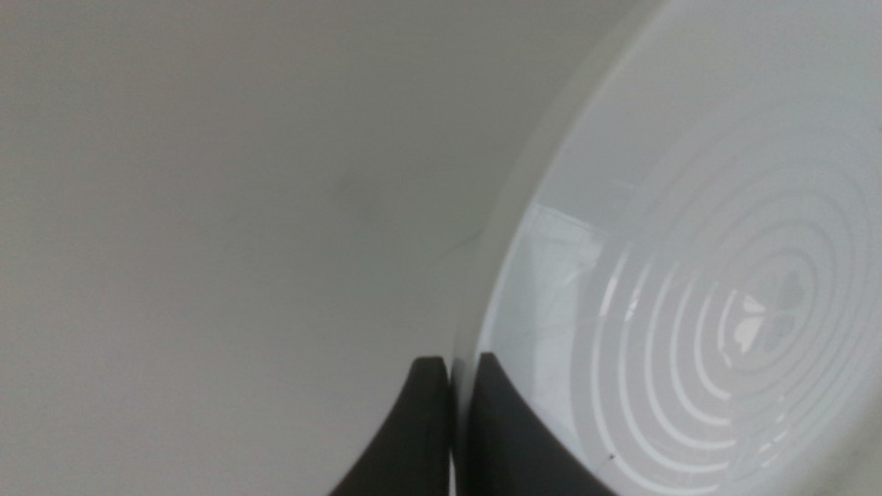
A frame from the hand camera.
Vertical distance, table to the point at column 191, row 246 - 0.0 cm
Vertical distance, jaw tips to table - 8.8 cm
